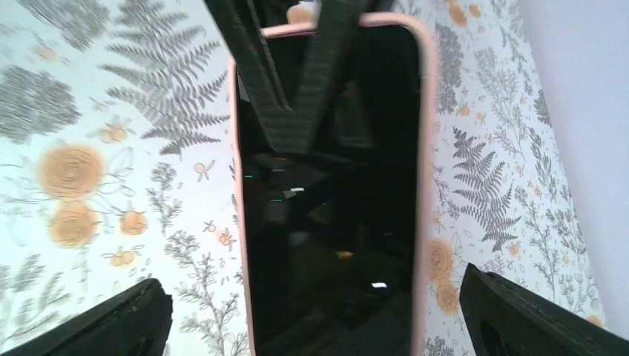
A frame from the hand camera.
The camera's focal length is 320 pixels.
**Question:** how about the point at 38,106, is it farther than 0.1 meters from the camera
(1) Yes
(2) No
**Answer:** 1

